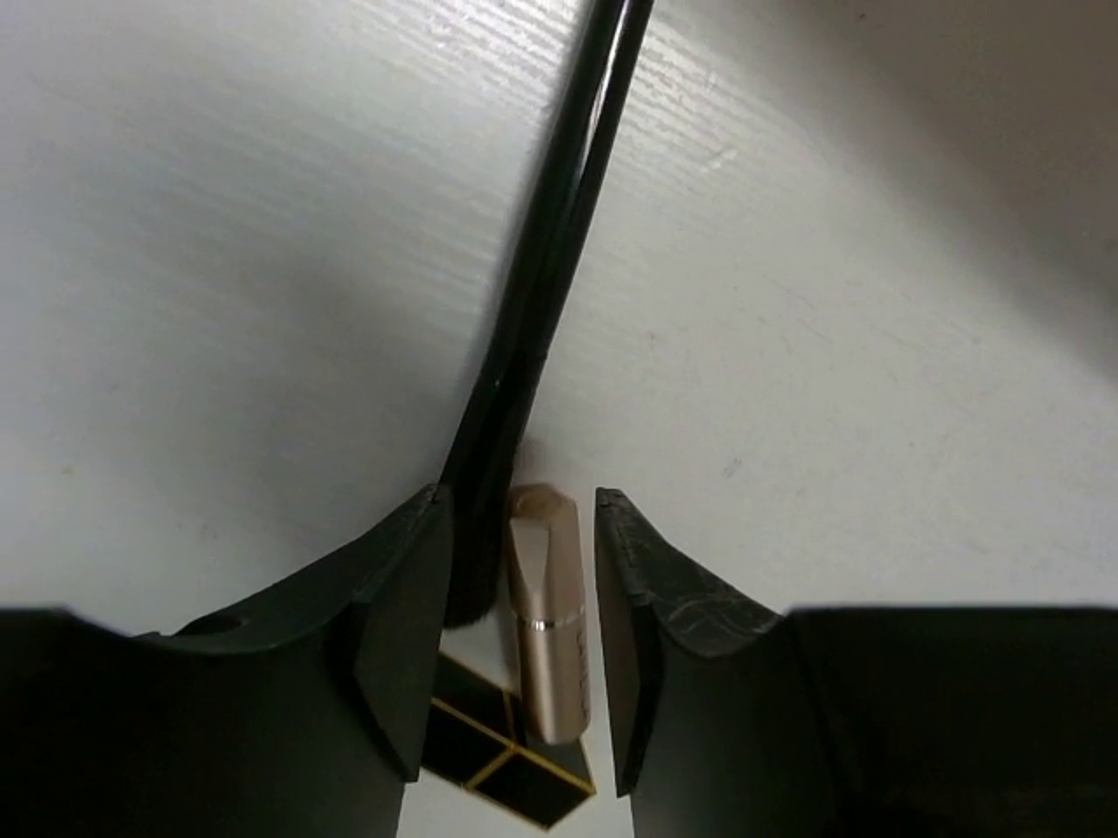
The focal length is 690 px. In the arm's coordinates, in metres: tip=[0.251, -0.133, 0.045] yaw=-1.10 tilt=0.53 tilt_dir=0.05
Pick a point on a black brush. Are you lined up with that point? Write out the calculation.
Black brush: at (572, 173)
Spot straight below the gripper: (501, 453)
Offset right in the picture ~ 0.017 m
Offset up in the picture ~ 0.066 m
Picture right, in the arm's axes = (cos(yaw), sin(yaw)) = (cos(-1.10), sin(-1.10)) = (0.454, -0.891)
Picture up, in the arm's axes = (-sin(yaw), cos(yaw)) = (0.891, 0.454)
Move = offset right * picture right + offset up * picture up = 0.017 * (0.454, -0.891) + 0.066 * (0.891, 0.454) = (0.067, 0.015) m
New position = tip + move = (0.251, -0.133) + (0.067, 0.015) = (0.318, -0.118) m
Length of the move = sqrt(0.067**2 + 0.015**2) = 0.069 m
Lined up (within 0.02 m)? 0.069 >= 0.02, so no
